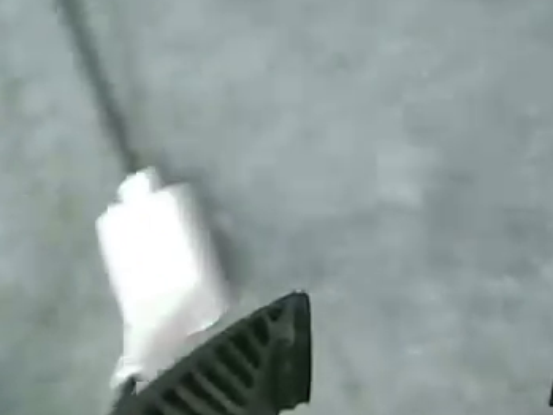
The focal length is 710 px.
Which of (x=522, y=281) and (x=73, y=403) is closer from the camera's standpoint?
(x=522, y=281)

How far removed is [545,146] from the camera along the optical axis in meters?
0.228

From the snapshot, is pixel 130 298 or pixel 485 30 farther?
pixel 130 298

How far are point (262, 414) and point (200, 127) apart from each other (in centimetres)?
16.4

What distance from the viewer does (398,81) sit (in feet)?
0.784

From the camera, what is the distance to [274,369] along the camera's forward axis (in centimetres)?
11.8

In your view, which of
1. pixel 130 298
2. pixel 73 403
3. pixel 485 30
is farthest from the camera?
pixel 73 403

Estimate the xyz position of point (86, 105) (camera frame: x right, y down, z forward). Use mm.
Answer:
(-68, -37, 269)

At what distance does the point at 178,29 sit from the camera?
0.844 ft

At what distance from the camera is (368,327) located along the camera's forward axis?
0.249 m

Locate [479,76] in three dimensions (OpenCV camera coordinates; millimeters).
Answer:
(67, -44, 232)

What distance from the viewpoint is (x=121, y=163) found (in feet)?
0.880

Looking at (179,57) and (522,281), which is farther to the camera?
(179,57)

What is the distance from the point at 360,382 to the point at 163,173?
10.3 cm

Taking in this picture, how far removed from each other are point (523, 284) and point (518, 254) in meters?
0.010

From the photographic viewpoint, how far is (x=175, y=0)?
256 mm

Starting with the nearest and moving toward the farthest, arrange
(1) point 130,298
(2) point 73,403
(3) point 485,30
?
(3) point 485,30
(1) point 130,298
(2) point 73,403

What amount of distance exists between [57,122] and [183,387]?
7.42 inches

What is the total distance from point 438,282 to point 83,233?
131mm

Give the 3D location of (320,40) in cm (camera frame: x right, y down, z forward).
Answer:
(1.5, -5.7, 24.4)

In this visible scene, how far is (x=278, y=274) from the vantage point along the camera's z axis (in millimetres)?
256

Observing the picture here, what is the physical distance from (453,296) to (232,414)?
15.5 cm

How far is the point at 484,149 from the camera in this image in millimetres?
234
